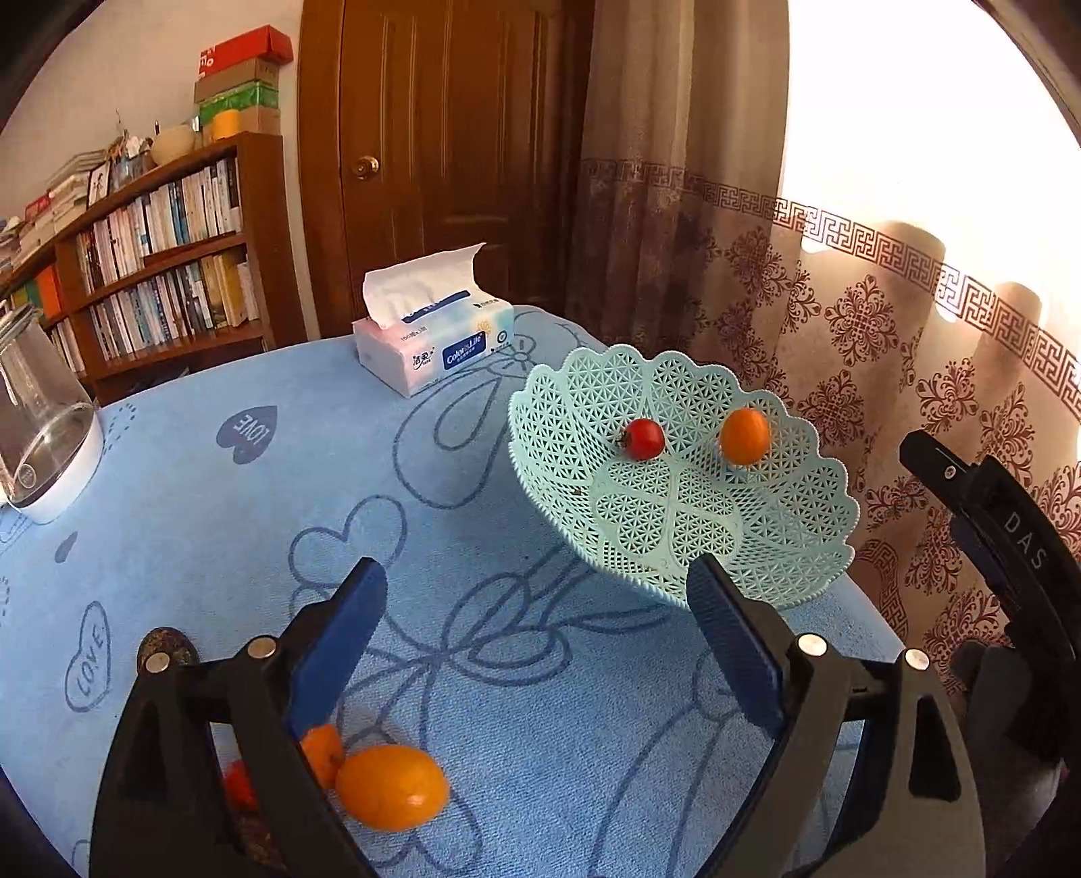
For my lab report, what is the width of the cherry tomato? In metres, please. Use a full sentence. The cherry tomato measures 0.029 m across.
Need the farther of the mint lattice basket and the orange from the camera. Use a full sentence. In terms of distance to the camera, between the mint lattice basket and the orange the larger belongs to the orange.
What's the distance from my viewpoint to the table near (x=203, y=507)? In metres, please. Use a full sentence. Relative to the camera, the table sits at a depth of 0.221 m.
How far does the camera sit from the cherry tomato? In metres, please. Use a full sentence. In camera coordinates, the cherry tomato has a depth of 0.268 m.
